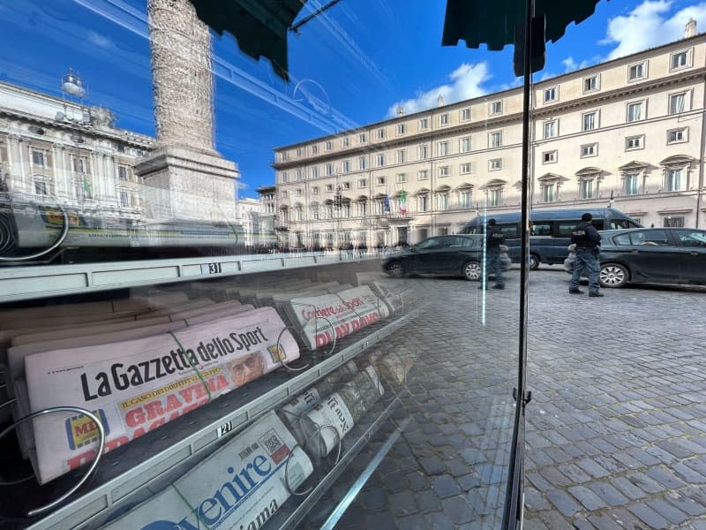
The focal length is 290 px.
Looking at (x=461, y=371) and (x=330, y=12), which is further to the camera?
(x=461, y=371)

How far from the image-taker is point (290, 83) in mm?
1133

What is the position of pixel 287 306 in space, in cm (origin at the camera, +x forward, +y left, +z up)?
(132, 30, -19)

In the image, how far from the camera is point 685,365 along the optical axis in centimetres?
264

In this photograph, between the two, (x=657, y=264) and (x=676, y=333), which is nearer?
(x=676, y=333)

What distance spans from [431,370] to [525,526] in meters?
1.38

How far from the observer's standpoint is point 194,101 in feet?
3.16

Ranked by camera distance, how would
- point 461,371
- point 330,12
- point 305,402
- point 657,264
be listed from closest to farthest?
point 330,12 → point 305,402 → point 461,371 → point 657,264

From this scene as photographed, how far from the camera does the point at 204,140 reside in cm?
101

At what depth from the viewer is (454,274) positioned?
2.60 metres

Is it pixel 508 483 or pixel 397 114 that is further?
pixel 397 114

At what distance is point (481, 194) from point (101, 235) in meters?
1.76

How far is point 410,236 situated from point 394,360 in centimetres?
111

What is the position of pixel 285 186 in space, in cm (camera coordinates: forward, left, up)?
(130, 30, 35)

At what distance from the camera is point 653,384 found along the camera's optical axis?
2.33 metres

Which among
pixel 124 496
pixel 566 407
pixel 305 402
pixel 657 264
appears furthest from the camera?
pixel 657 264

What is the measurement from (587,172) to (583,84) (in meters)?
0.81

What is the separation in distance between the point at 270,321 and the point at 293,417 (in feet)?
1.58

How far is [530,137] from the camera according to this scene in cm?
133

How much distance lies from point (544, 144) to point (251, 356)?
1.86m

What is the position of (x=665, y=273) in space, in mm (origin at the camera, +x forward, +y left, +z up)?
(5539, -5998, -161)

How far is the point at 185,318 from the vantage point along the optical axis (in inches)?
40.4

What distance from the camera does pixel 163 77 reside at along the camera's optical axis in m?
0.88
